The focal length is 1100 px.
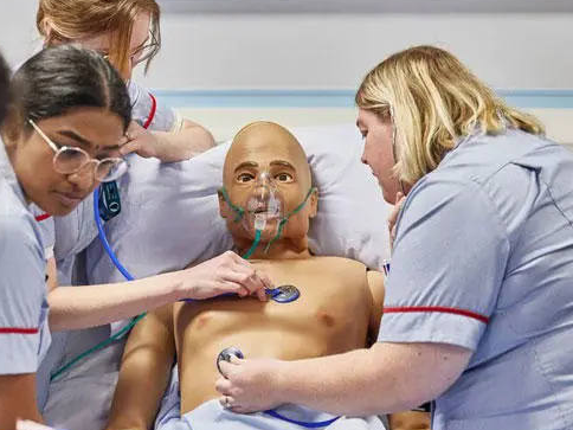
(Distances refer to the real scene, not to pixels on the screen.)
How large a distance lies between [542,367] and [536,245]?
24cm

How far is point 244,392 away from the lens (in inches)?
96.3

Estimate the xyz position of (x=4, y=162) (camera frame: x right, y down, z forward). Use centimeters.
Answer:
(-53, -10, 205)

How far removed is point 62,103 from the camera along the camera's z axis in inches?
79.1

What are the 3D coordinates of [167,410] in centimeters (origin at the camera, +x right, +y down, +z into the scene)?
(-30, 49, 276)

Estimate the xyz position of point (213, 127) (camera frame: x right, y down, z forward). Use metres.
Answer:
(-0.24, -0.29, 3.64)

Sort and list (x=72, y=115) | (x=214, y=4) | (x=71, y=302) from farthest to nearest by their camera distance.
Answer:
1. (x=214, y=4)
2. (x=71, y=302)
3. (x=72, y=115)

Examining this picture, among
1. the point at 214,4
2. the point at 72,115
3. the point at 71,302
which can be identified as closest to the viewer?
the point at 72,115

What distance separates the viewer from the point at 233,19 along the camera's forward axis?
12.8 feet

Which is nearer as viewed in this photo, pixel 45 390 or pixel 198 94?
pixel 45 390

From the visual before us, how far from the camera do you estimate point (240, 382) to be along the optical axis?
7.99ft

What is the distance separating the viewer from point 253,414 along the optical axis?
2523mm

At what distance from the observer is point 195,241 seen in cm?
309

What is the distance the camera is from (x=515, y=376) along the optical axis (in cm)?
218

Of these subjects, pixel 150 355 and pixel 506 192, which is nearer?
pixel 506 192

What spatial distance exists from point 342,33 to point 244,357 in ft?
5.27

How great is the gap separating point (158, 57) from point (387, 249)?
50.6 inches

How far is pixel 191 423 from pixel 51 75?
945 mm

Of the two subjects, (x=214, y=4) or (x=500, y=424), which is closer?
(x=500, y=424)

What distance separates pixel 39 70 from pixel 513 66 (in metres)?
2.26

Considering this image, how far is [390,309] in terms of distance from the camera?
85.6 inches

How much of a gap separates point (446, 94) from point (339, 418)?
763 mm

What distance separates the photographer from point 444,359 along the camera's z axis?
7.01 feet
